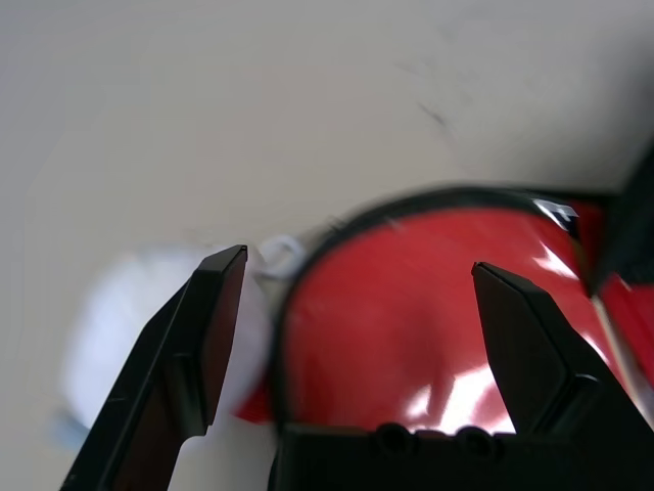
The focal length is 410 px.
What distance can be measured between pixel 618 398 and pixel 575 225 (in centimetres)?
16.8

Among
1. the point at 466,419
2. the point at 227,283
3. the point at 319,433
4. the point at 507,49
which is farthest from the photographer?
the point at 507,49

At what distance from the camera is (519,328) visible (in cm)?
9.9

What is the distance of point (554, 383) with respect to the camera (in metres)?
0.082

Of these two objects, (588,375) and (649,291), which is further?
(649,291)

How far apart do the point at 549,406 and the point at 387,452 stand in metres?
0.045

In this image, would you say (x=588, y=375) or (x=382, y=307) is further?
(x=382, y=307)

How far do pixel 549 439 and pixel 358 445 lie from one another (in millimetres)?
30

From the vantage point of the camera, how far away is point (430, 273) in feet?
0.715

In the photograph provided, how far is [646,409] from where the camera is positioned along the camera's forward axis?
0.599ft

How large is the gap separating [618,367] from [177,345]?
0.205 meters

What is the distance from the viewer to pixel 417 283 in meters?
0.218

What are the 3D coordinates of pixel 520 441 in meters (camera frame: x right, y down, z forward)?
(0.029, 0.029, 0.060)

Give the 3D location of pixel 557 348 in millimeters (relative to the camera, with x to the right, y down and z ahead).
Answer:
(48, 21, 83)

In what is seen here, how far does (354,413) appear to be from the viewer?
7.87 inches

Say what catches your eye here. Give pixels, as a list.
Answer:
- pom-pom (114, 332)

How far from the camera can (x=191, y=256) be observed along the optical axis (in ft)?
0.884

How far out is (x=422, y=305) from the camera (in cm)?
21.2
